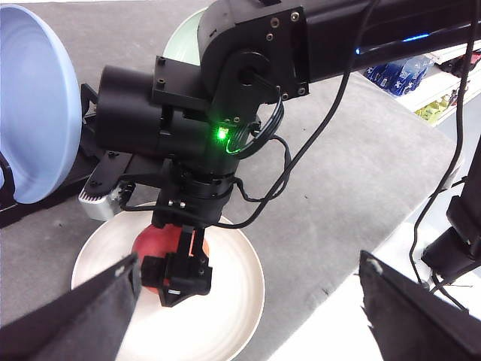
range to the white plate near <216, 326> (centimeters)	36.7
